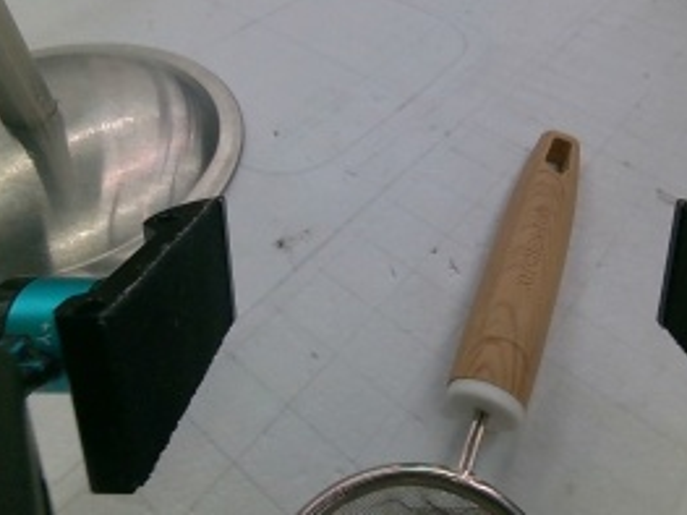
Q1. How much is the width of the wooden handle in cm? Reply in plain English.
A1. Something like 2.3 cm.

Q2. How far back from the lens is the wooden handle in cm? Reply in plain English.
A2. Maybe 16.8 cm.

